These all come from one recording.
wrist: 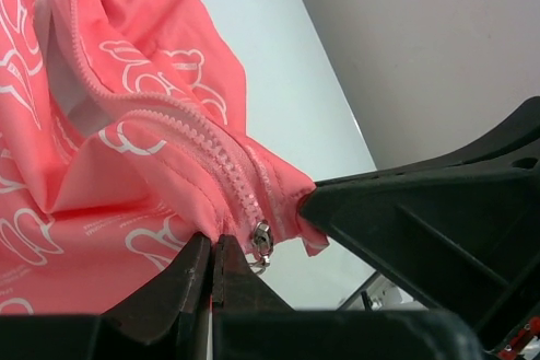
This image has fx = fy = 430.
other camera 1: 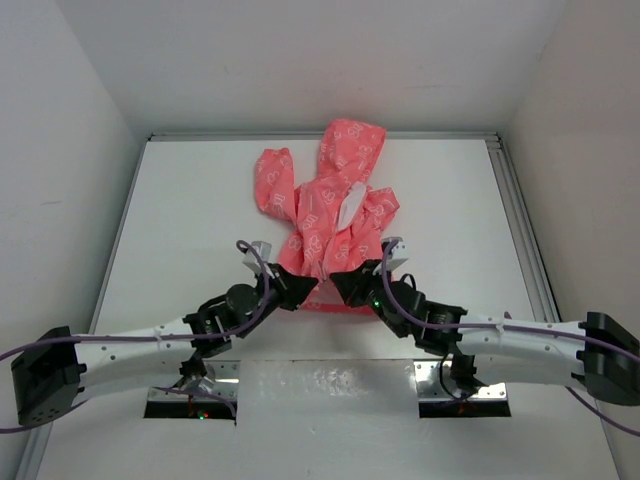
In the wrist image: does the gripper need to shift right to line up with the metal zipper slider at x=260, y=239 Yes
